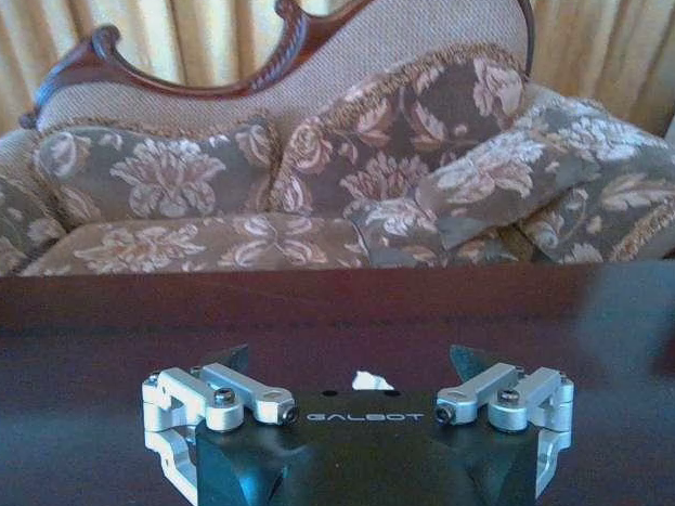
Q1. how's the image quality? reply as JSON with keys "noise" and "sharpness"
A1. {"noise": "grainy", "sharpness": "slightly soft"}

Q2. How much distance separates the camera from the surface at (280, 142)?
A2. about 1.33 metres

Q3. At what distance from the camera does the surface at (274, 192) appear?
A3. about 1.31 metres

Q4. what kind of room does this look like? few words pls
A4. A living room or lounge

Q5. Say which is more distant from the camera: the surface at (443, 296) or the table @ (98, 351).
A5. the surface at (443, 296)

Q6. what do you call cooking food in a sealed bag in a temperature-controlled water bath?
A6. Sous vide

Q7. More than 0.86 metres between the camera and the surface at (25, 140)?
A7. yep

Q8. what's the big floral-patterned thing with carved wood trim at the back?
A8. It's an upholstered sofa with a carved wooden frame.

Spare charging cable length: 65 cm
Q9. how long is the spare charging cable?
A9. 65 cm

